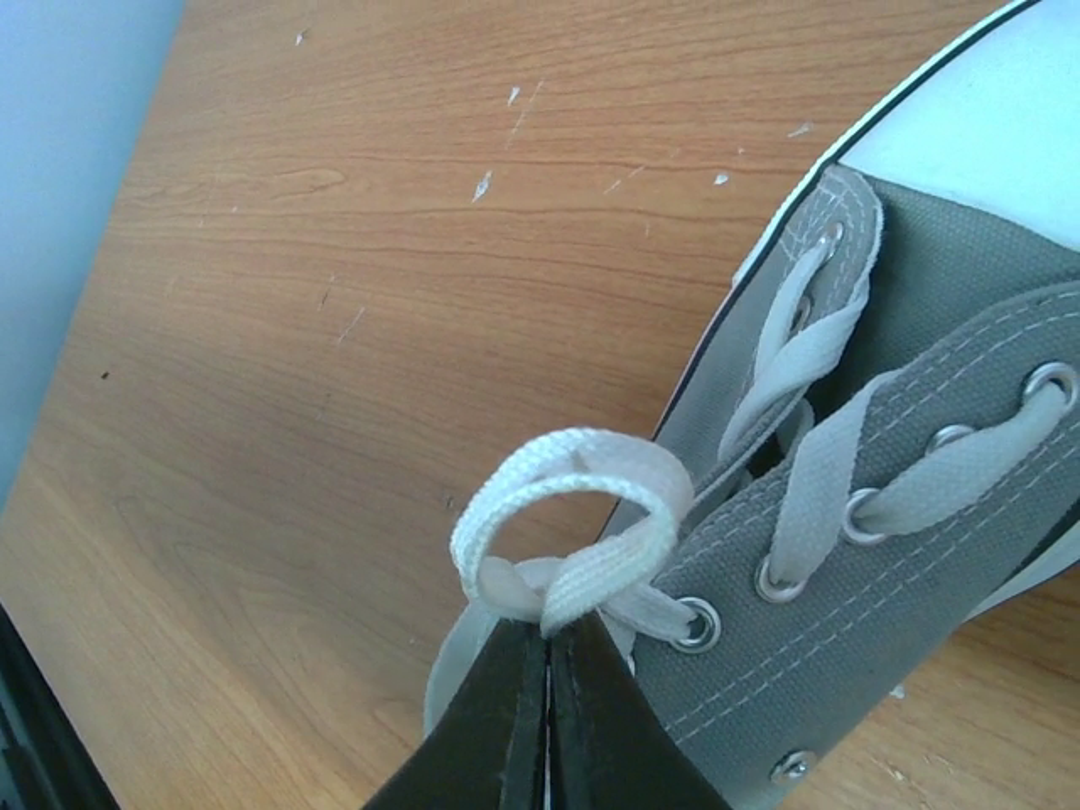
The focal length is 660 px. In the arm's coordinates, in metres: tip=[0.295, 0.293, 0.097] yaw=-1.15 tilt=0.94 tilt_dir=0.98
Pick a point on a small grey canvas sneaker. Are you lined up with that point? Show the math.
Small grey canvas sneaker: at (856, 480)
Going straight down, the gripper lands at: (758, 630)
Gap right in the image ~ 0.038 m
Gap up in the image ~ 0.024 m
Image right, in the arm's axes = (cos(yaw), sin(yaw)) = (cos(-1.15), sin(-1.15)) = (0.408, -0.913)
Image up, in the arm's axes = (-sin(yaw), cos(yaw)) = (0.913, 0.408)
Move = gap right * image right + gap up * image up = 0.038 * (0.408, -0.913) + 0.024 * (0.913, 0.408) = (0.037, -0.025) m
Target = tip + move = (0.295, 0.293) + (0.037, -0.025) = (0.332, 0.268) m
Distance to move = sqrt(0.037**2 + (-0.025)**2) = 0.045 m
Lined up (within 0.02 m)? 0.045 >= 0.02, so no
